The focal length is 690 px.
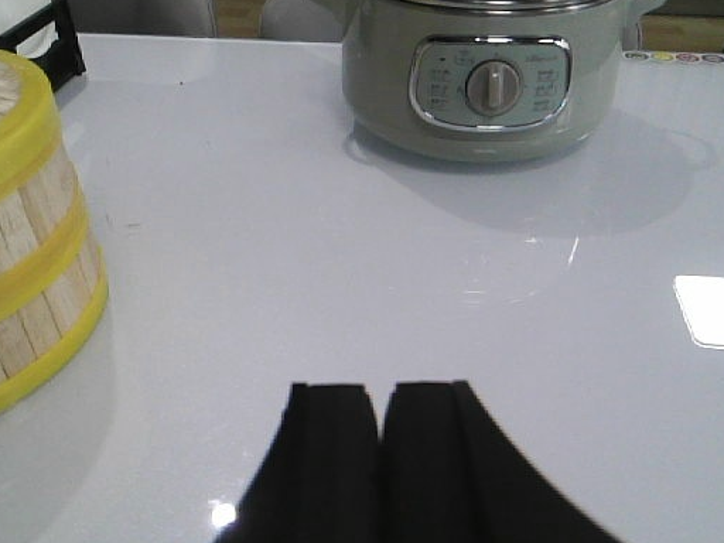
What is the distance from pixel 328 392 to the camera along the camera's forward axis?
114 mm

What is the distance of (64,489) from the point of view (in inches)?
13.67

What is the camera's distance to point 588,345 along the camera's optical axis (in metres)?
0.42

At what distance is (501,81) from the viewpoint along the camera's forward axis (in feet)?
1.66

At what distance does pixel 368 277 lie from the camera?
1.546ft

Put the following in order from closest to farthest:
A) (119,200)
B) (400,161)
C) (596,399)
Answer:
(596,399)
(119,200)
(400,161)

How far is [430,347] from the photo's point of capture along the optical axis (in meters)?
0.42

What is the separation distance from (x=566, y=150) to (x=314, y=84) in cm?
27.3

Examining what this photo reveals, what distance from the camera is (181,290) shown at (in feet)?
1.52

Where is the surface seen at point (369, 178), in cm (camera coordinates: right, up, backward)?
(0.6, 7.7, -57.7)

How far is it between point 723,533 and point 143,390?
302mm

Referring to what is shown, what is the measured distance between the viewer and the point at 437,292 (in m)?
0.46

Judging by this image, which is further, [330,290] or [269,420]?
[330,290]

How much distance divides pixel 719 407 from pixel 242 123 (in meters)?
0.47

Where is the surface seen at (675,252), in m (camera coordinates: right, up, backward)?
(0.222, 0.014, -0.492)

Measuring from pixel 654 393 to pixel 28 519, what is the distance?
0.33 metres

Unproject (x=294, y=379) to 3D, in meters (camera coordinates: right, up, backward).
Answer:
(-0.038, -0.062, -0.401)

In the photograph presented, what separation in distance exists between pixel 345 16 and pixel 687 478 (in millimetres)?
424

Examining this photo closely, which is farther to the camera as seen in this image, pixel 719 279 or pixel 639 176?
pixel 639 176

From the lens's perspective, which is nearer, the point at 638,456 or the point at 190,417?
the point at 638,456

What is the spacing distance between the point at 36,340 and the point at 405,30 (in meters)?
0.33

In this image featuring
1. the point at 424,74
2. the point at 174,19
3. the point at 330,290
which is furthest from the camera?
the point at 174,19

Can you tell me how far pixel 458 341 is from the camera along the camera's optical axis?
42.2 centimetres
